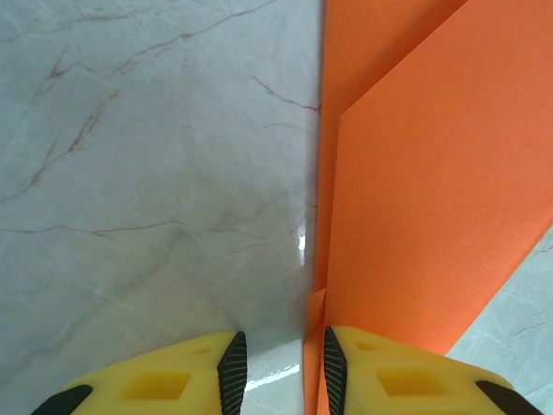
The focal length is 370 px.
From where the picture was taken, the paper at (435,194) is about 10.0 cm away.
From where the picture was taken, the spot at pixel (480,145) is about 10.1 cm away.
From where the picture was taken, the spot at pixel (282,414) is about 10.6 cm away.
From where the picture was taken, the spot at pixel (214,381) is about 6.4 cm away.
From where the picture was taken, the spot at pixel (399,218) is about 9.8 cm away.
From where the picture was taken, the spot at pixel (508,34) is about 9.3 cm away.
